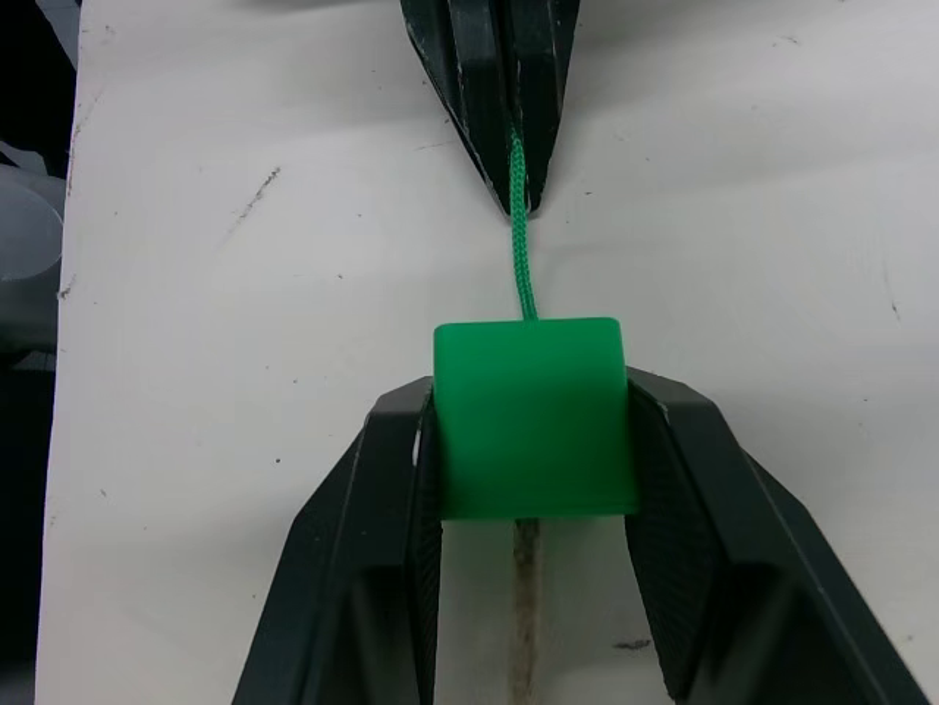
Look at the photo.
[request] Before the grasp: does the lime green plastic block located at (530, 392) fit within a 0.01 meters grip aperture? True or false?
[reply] false
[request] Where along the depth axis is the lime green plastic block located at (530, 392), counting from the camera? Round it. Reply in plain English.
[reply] Depth: 0.08 meters.
